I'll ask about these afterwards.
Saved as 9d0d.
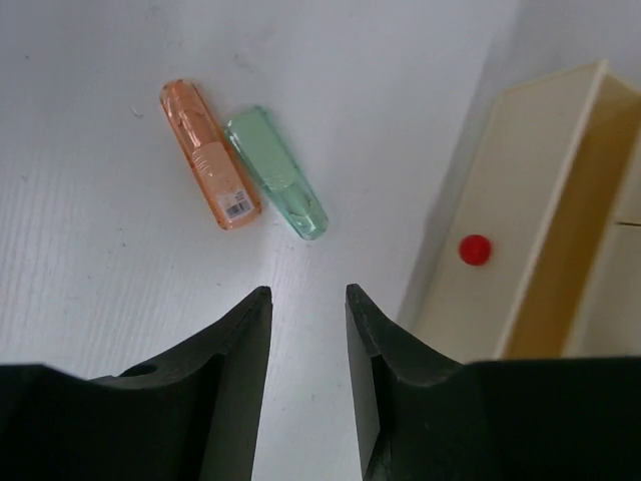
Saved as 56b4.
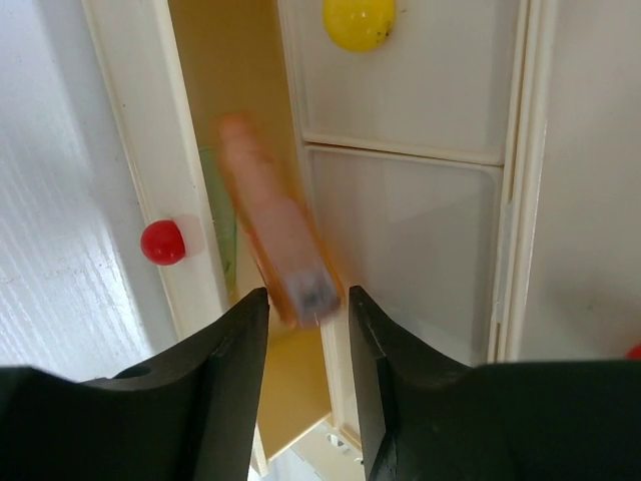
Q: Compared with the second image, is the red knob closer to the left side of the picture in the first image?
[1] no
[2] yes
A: 1
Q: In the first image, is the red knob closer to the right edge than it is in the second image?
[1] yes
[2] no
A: 1
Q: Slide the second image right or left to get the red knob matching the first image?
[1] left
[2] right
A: 2
